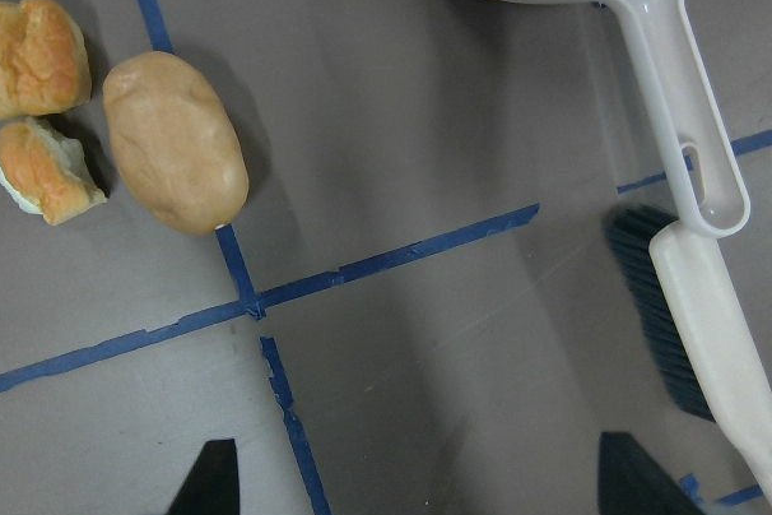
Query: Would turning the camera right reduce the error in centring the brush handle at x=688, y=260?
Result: Yes.
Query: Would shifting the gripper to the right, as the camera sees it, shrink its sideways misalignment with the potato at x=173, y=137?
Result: No.
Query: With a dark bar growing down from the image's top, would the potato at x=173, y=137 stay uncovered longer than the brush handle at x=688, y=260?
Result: No.
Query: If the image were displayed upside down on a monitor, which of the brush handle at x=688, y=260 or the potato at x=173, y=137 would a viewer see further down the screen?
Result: The potato.
